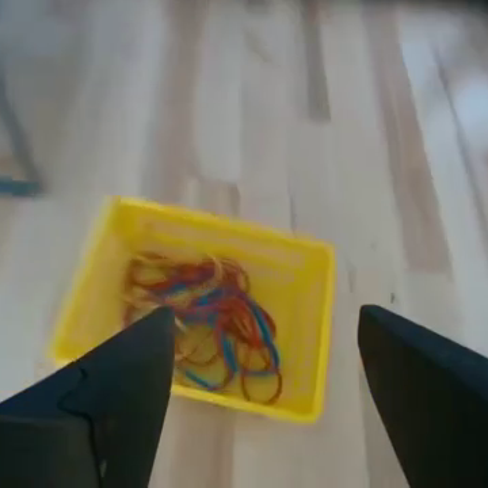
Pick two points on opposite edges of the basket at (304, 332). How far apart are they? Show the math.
Real span ~ 15.4 cm
Edge pixels: (76, 274), (330, 338)
Span in pixels = sqrt((330 - 76)**2 + (338 - 274)**2) = 262 px
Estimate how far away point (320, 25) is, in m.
0.483
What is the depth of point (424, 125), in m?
0.429
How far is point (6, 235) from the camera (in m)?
0.326
